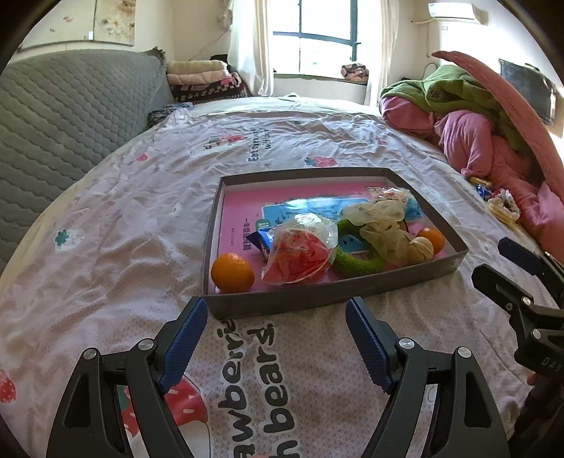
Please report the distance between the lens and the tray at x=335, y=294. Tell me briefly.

About 18.4 cm from the camera.

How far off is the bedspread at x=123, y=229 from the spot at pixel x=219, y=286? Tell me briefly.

20.3 cm or so.

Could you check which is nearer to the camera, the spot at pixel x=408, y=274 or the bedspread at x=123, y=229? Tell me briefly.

The spot at pixel x=408, y=274, it seems.

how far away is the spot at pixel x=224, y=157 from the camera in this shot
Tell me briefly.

44.7 cm from the camera.

